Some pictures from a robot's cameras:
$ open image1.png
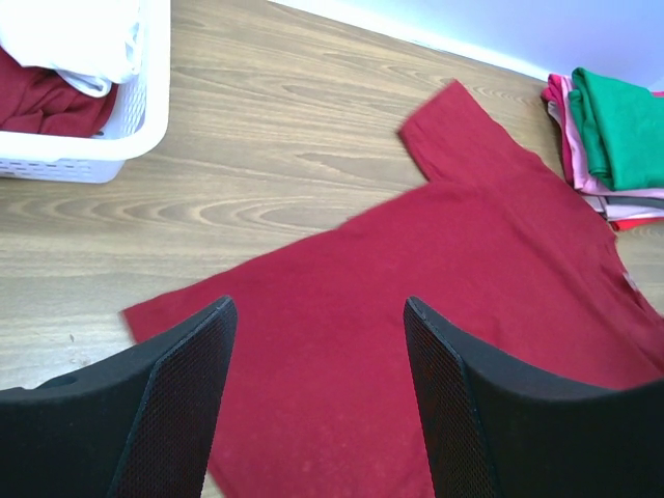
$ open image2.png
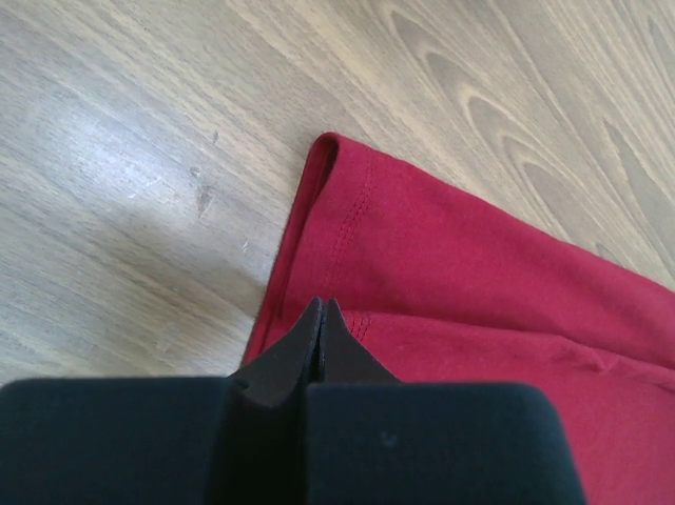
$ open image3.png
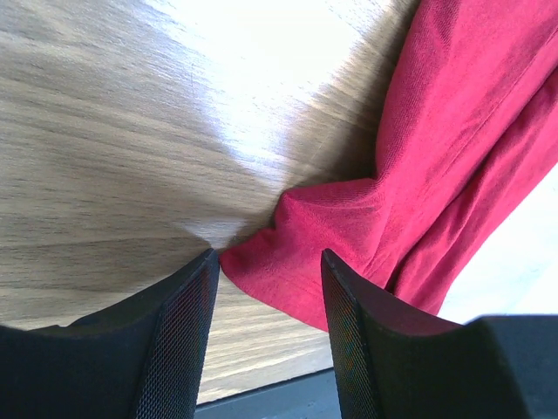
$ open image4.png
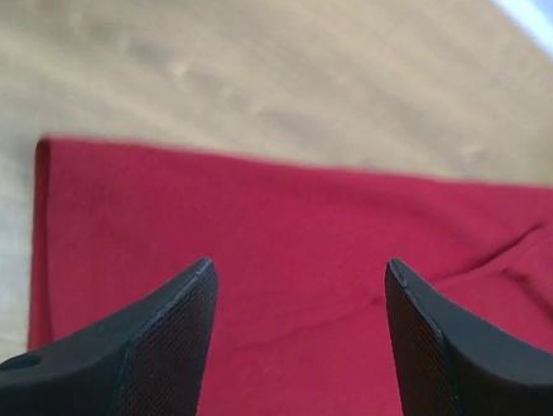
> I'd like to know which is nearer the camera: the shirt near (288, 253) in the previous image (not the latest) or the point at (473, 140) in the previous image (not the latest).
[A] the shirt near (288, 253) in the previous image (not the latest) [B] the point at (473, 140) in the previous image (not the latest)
A
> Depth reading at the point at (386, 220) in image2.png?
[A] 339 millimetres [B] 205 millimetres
B
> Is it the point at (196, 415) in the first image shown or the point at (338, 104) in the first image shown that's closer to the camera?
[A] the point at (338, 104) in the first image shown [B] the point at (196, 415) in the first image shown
B
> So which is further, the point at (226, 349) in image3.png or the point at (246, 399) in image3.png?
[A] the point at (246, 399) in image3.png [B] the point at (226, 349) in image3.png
A
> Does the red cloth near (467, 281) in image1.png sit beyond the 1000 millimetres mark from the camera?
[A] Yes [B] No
B
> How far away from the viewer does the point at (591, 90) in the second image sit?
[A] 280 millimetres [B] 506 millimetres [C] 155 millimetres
A
